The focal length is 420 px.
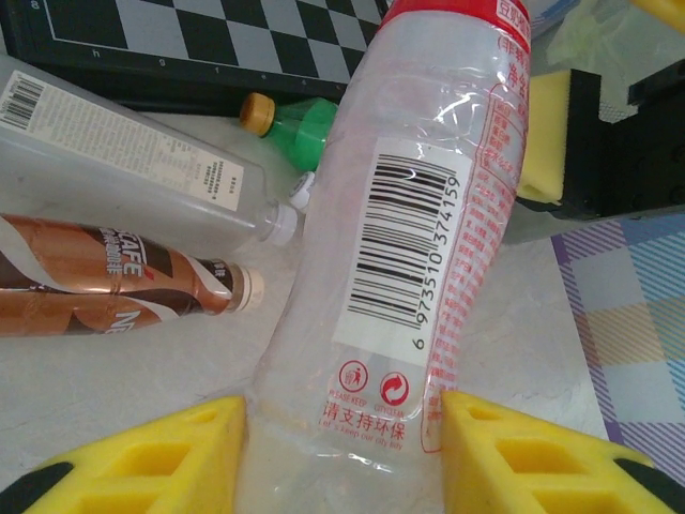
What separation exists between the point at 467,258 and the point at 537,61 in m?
0.435

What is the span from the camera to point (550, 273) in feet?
2.047

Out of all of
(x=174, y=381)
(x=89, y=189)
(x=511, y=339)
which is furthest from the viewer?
(x=511, y=339)

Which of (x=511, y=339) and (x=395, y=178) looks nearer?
(x=395, y=178)

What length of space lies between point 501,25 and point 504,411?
0.277 ft

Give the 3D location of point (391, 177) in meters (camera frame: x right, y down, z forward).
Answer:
(0.011, -0.017, 0.087)

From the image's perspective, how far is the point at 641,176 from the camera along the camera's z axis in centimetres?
16.4

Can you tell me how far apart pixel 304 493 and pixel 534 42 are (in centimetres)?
51.1

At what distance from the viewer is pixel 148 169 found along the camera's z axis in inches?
9.19

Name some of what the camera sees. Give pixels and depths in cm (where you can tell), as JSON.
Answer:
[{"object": "checkerboard", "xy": [194, 43], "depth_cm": 29.6}, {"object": "white-labelled clear bottle", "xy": [128, 149]}, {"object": "green bottle", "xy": [310, 123], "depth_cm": 32.9}, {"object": "clear red-capped bottle", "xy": [417, 214]}, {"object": "brown Nescafe bottle", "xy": [107, 278], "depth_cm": 20.5}]

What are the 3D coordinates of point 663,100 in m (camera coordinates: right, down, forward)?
(0.132, -0.064, 0.168)

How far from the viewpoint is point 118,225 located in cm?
25.4

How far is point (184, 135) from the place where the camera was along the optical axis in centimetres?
25.5

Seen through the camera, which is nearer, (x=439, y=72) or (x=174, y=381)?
(x=439, y=72)

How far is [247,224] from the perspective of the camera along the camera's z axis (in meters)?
0.268

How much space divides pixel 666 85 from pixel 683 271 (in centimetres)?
56.7

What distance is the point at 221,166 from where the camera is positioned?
263 millimetres

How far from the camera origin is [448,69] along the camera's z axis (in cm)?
9.2
